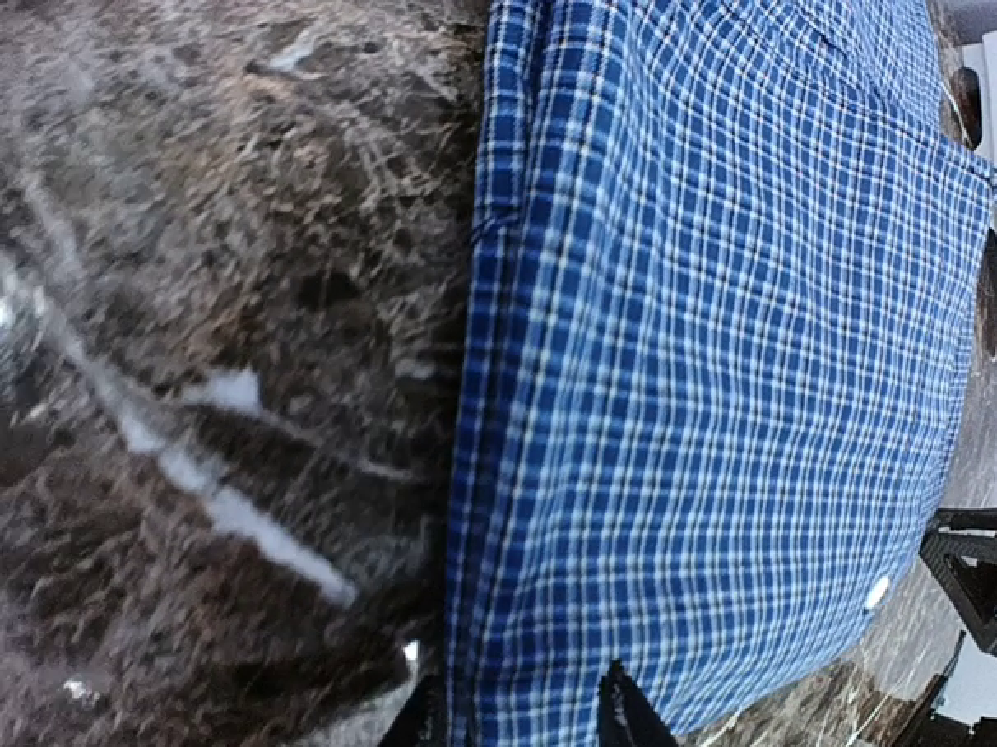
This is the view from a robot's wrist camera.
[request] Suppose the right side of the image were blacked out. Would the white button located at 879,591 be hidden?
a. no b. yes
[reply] b
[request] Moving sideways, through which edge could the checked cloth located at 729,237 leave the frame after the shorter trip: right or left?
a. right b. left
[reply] a
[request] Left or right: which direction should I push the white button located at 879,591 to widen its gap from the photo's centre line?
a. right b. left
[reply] a
